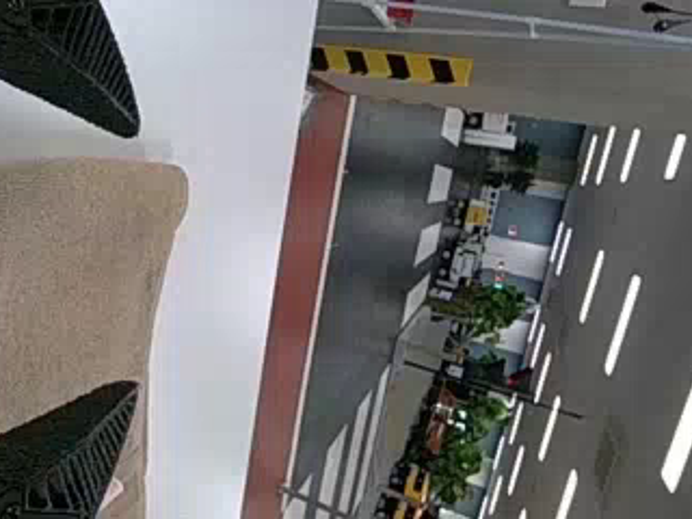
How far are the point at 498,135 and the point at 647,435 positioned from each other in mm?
5666

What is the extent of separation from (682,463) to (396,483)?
650.9 cm

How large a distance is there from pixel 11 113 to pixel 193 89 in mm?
157

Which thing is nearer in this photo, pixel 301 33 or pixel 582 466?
pixel 301 33

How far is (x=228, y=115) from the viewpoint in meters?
0.432

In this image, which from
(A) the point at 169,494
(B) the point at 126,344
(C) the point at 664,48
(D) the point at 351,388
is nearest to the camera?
(B) the point at 126,344

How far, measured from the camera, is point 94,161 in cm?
29.4

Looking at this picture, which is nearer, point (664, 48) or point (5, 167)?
point (5, 167)

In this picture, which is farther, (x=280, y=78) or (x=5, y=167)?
(x=280, y=78)

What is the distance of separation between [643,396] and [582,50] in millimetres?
4136

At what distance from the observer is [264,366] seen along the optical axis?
283.6 cm

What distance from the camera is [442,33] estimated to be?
1876 millimetres

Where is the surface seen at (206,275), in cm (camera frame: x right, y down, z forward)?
(-13.9, 1.6, 46.0)

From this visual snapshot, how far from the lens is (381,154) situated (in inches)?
158.45

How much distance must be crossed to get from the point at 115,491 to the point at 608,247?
846.5 cm

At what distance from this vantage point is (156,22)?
12.82 inches

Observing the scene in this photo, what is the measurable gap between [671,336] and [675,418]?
83.2 centimetres

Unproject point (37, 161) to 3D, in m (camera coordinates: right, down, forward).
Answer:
(-0.177, -0.057, 0.259)

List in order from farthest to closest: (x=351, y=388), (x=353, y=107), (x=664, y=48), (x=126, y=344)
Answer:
(x=351, y=388)
(x=353, y=107)
(x=664, y=48)
(x=126, y=344)

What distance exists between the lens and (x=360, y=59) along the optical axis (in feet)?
6.701

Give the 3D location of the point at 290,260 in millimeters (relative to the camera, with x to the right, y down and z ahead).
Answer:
(-336, 7, 2826)

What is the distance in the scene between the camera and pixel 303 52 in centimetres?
53.9

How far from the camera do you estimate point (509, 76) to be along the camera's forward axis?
1856 millimetres
